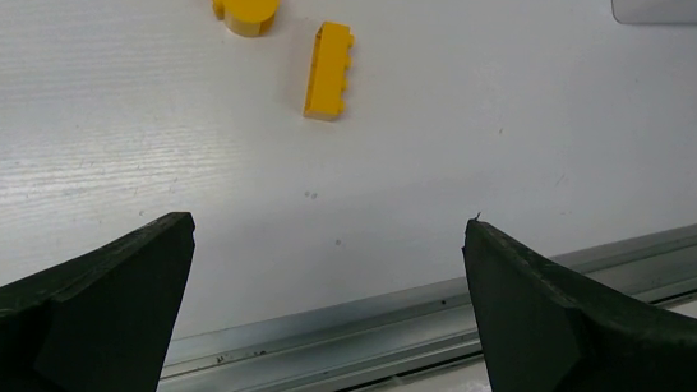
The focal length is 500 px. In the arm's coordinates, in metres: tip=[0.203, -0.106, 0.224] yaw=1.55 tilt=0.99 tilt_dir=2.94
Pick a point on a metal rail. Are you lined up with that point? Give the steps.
Metal rail: at (448, 308)
Where the gripper would land if lowered vertically: (260, 220)
Gap right in the image: about 0.149 m
Gap up in the image: about -0.069 m
Image right, in the arm's axes = (cos(yaw), sin(yaw)) = (cos(1.55), sin(1.55)) = (0.021, 1.000)
Image up, in the arm's axes = (-sin(yaw), cos(yaw)) = (-1.000, 0.021)
Move = gap right * image right + gap up * image up = 0.149 * (0.021, 1.000) + (-0.069) * (-1.000, 0.021) = (0.072, 0.148) m
Target = tip + move = (0.203, -0.106) + (0.072, 0.148) = (0.275, 0.042) m
Length of the move = sqrt(0.072^2 + 0.148^2) = 0.165 m
Lined up (within 0.02 m)? 0.165 >= 0.02, so no
